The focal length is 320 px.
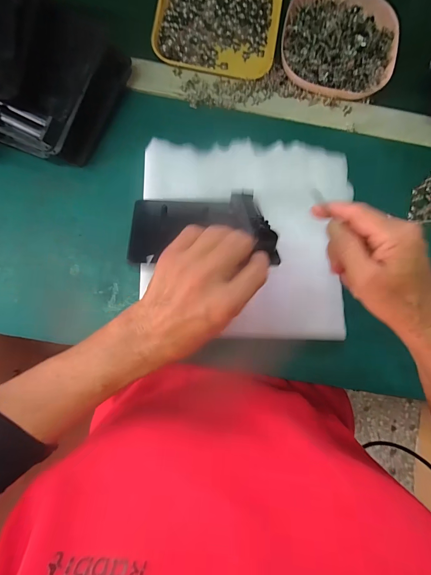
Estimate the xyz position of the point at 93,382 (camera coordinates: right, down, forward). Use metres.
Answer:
(-0.093, 0.072, 0.242)

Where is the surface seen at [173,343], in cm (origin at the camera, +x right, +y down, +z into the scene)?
(-3.3, 4.3, 24.4)

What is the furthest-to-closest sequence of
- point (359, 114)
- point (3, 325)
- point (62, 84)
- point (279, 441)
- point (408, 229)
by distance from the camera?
point (359, 114)
point (3, 325)
point (62, 84)
point (279, 441)
point (408, 229)

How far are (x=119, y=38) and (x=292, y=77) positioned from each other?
8.33 inches

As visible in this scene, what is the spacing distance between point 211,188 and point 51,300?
0.709 feet

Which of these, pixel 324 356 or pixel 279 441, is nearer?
pixel 279 441

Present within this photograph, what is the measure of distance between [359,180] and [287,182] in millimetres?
89

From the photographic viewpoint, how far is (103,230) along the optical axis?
1.148 ft

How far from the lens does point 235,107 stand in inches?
14.62

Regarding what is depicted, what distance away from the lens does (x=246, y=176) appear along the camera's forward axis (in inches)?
13.92

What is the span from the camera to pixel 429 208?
377 mm

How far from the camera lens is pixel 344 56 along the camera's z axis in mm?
367

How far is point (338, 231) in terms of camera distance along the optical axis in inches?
10.33

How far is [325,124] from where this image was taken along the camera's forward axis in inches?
15.00

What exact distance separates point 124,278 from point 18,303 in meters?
0.118

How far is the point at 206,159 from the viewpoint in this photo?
35.4cm

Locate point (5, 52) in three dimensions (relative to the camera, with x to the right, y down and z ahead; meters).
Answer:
(-0.172, -0.192, 0.247)

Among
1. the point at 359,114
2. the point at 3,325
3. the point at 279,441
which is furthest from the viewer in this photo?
the point at 359,114

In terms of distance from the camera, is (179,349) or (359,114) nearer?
(179,349)

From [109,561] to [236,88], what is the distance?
0.440m

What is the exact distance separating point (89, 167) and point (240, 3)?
0.922 feet

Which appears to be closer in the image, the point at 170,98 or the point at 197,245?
the point at 197,245

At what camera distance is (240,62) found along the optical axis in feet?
1.240
